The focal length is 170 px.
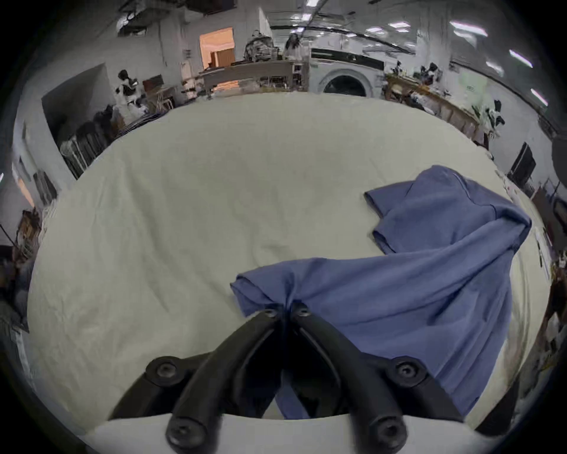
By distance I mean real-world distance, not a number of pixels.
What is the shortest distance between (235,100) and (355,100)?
1.509ft

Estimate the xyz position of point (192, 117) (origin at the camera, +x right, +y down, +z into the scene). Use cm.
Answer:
(-27.7, -33.6, 39.1)

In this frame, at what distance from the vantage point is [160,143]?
11.34 inches

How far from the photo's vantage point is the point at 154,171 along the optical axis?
220mm

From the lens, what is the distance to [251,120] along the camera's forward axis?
31.6 cm

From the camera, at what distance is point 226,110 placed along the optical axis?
1.287ft

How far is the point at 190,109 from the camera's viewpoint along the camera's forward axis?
489mm

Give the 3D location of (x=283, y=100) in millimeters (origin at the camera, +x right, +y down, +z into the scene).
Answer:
(-1, -414, 445)

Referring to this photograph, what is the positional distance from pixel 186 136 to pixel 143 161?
0.357ft

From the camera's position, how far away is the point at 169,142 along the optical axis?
11.26 inches

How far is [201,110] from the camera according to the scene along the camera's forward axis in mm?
440

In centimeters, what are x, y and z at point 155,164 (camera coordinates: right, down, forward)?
(-23.1, -11.3, 23.2)

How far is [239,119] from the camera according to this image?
1.060ft

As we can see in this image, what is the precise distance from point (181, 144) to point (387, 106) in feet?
2.466

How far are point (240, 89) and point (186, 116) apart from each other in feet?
4.347

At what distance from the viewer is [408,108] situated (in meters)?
0.564
